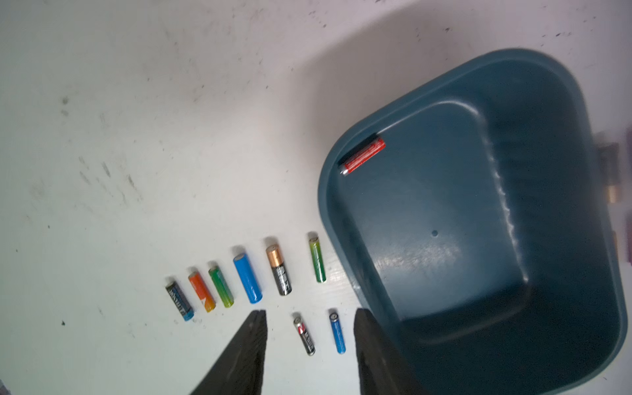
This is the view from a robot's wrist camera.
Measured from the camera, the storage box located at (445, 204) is 8.1 in away.
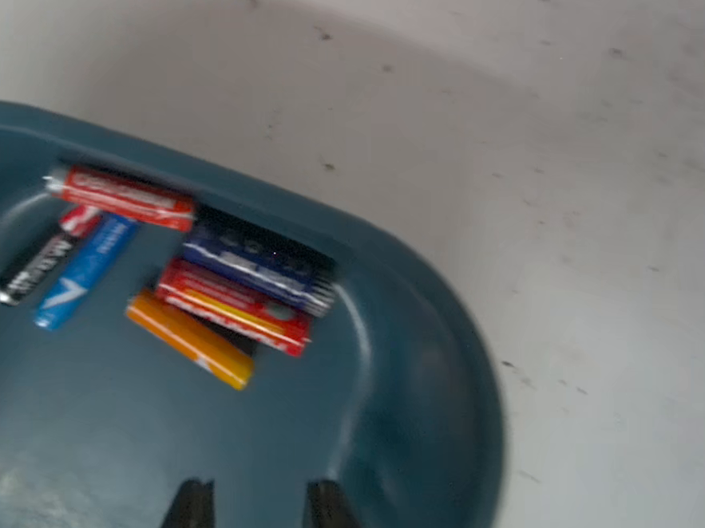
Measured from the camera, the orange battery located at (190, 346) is 6.5 in away.
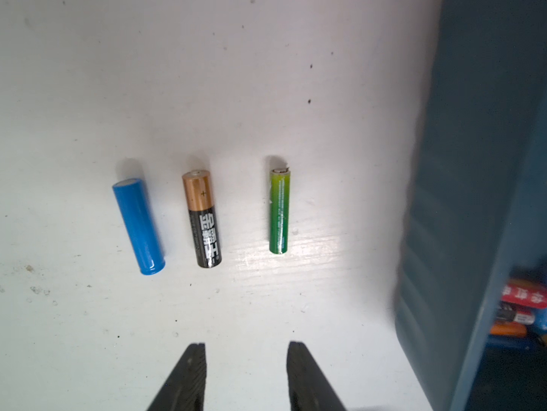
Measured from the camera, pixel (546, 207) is 5.8 in away.
